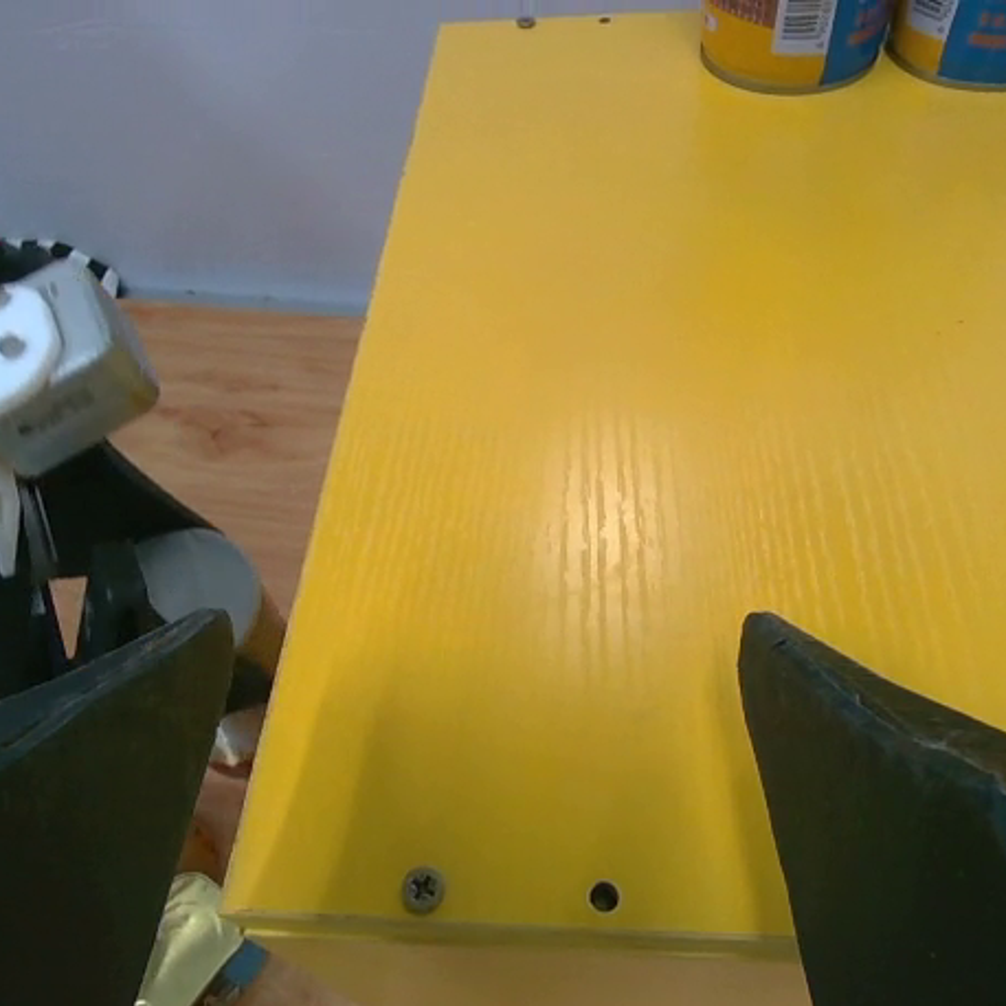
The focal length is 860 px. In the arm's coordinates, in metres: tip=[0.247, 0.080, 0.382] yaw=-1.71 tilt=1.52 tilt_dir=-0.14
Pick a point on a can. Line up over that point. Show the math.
Can: pixel (767, 45)
Going straight down, the gripper lands at: (496, 699)
Offset right in the picture ≈ 0.090 m
Offset up in the picture ≈ 0.227 m
Picture right, in the arm's axes = (cos(yaw), sin(yaw)) = (cos(-1.71), sin(-1.71)) = (-0.139, -0.990)
Picture up, in the arm's axes = (-sin(yaw), cos(yaw)) = (0.990, -0.139)
Move = offset right × picture right + offset up × picture up = 0.090 × (-0.139, -0.990) + 0.227 × (0.990, -0.139) = (0.212, -0.121) m
New position = tip + move = (0.247, 0.080) + (0.212, -0.121) = (0.459, -0.041) m
Distance to move = √(0.212² + (-0.121)²) = 0.244 m
Lined up to begin with (within 0.02 m)? 0.244 ≥ 0.02, so no
